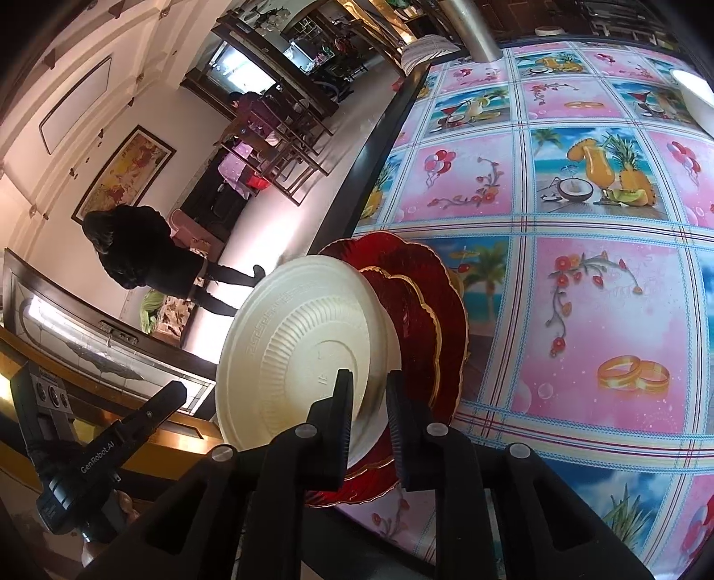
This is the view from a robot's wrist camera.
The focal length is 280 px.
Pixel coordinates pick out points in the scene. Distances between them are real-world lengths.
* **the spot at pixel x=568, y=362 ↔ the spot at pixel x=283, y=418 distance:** 19.3cm
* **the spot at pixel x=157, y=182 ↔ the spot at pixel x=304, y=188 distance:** 284.4cm
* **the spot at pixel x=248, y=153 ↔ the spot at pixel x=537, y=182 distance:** 266.2cm
